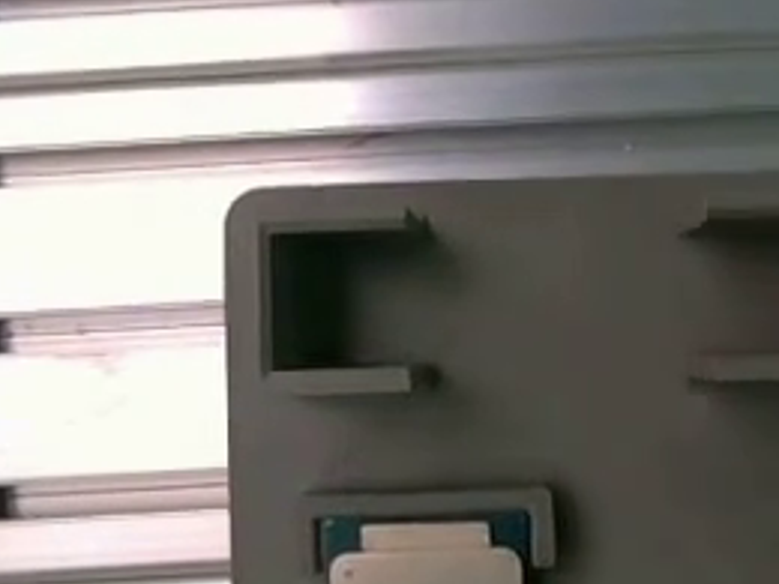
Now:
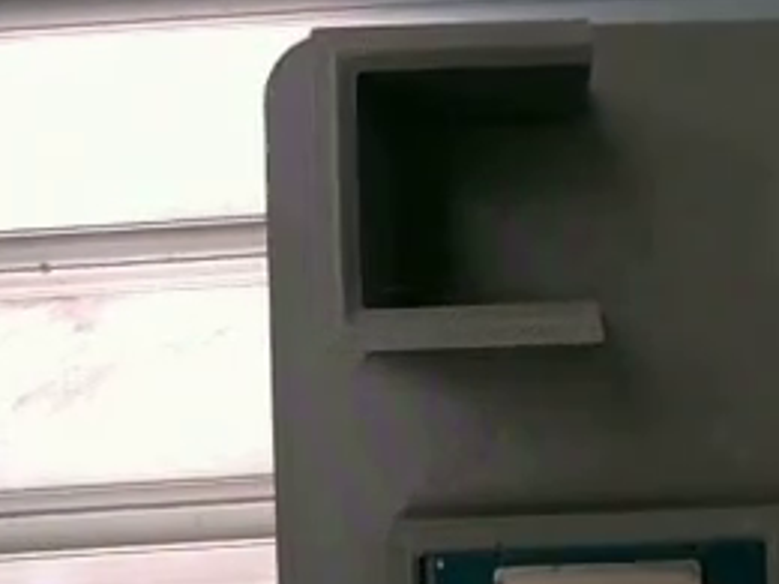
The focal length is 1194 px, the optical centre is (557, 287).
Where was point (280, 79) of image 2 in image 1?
[232, 216]
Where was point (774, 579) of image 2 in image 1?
[535, 534]
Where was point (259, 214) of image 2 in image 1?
[219, 299]
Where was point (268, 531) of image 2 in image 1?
[223, 505]
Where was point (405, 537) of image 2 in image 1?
[307, 507]
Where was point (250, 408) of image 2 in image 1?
[214, 424]
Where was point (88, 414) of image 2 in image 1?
[110, 429]
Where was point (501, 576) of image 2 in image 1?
[365, 531]
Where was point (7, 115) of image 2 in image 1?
[58, 235]
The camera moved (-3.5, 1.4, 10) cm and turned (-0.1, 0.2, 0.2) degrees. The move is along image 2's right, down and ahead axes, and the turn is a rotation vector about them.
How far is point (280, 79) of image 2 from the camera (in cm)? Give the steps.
Match in image 1: (232, 216)
Lens distortion: small
With the camera's turn undone = (232, 216) rotated by (0.1, -0.2, -0.2) degrees = (227, 215)
Shift in y = 215 - 79 = 136 px
Pixels from centre = 215 - 287 = -72 px
Depth = (focal length × move down - pixels from centre × move ahead) / shift = (1194 × 1.4 - (-72) × 10) / 136 = (1671.6 - (-720)) / 136 = 2391.6 / 136 = 17.6 cm
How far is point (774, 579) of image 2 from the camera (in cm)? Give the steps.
Match in image 1: (535, 534)
Lens distortion: small
With the camera's turn undone = (535, 534) rotated by (0.1, -0.2, -0.2) degrees = (532, 532)
Shift in x = 532 - 774 = -242 px
Pixels from centre = 532 - 557 = -25 px
Depth = (focal length × move right - pixels from centre × move ahead) / shift = (1194 × (-3.5) - (-25) × 10) / (-242) = (-4179 - (-250)) / (-242) = -3929 / (-242) = 16.2 cm
